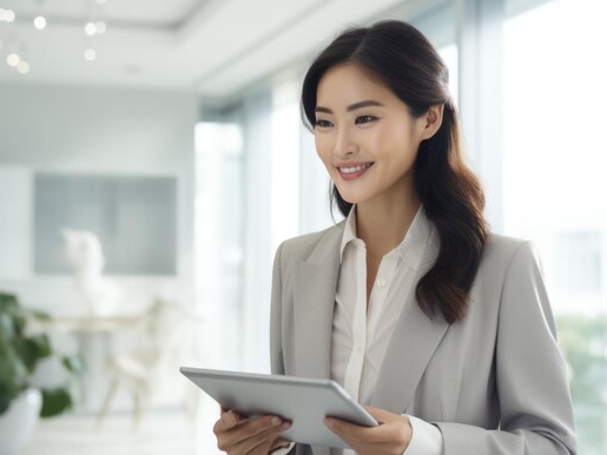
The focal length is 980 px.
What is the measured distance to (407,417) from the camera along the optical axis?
54.4 inches

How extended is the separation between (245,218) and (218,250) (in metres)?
0.46

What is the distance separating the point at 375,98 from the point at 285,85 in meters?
5.80

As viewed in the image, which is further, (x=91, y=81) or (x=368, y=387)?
(x=91, y=81)

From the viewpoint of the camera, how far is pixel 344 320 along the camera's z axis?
163 cm

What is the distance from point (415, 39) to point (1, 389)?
5.06 meters

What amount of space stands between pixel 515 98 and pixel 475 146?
276 mm

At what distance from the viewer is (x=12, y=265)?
25.8ft

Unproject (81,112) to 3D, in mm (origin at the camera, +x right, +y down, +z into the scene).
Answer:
(-1868, -969, 8252)

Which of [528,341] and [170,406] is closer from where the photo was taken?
[528,341]

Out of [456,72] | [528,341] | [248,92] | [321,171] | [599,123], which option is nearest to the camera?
[528,341]

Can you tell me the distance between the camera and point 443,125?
5.42 ft

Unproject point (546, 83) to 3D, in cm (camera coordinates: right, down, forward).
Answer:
(101, -60, 403)

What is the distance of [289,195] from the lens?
735 centimetres

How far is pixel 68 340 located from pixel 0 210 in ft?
3.96

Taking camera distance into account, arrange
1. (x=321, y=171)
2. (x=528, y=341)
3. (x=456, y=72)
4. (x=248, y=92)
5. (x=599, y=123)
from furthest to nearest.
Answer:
(x=248, y=92) > (x=321, y=171) > (x=456, y=72) > (x=599, y=123) > (x=528, y=341)

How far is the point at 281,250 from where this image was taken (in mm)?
1775

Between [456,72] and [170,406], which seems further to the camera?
[170,406]

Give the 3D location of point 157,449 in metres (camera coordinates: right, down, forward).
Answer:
(-0.98, 1.49, 6.54)

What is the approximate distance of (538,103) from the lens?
410cm

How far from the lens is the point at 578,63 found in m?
3.80

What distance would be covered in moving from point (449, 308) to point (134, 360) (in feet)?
20.2

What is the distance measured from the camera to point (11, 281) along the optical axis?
7890 millimetres
